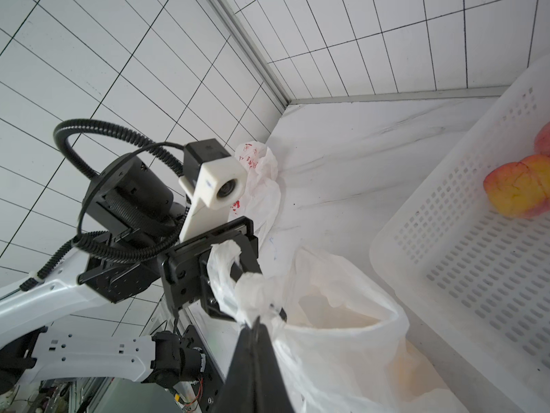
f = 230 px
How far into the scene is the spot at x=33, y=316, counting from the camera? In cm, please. 26.0 cm.
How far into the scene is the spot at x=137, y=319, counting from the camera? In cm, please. 72.4 cm.
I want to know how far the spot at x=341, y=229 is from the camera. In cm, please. 49.3 cm.
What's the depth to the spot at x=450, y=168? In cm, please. 32.8 cm.
